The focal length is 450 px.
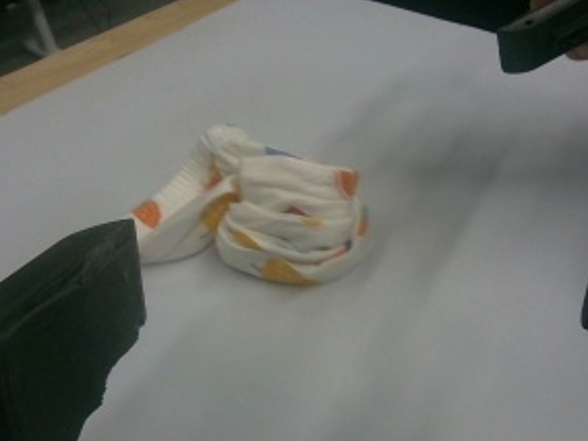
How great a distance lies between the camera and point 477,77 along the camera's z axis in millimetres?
433

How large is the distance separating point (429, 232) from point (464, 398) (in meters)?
0.110

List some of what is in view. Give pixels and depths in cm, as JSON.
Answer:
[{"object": "cloth", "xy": [263, 216], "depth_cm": 24.3}]

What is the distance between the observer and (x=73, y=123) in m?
0.376

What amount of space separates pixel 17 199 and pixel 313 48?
310mm

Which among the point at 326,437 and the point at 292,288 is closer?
the point at 326,437

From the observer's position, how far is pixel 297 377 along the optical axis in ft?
0.721

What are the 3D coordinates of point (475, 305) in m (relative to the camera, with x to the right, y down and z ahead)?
(0.104, 0.049, 0.252)

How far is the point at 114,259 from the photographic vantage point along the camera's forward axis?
0.078 metres

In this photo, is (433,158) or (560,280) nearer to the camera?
(560,280)

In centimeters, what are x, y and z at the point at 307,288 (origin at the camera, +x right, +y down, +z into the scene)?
(0.8, 4.0, 26.0)

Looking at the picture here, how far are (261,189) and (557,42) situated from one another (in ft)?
0.508

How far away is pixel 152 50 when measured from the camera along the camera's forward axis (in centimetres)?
46.8

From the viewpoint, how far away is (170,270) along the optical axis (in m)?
0.266

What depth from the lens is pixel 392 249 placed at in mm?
281

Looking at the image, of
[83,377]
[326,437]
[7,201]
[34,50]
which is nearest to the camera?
[83,377]

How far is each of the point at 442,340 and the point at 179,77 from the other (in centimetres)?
33.3

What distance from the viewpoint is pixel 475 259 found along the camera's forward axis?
275 millimetres
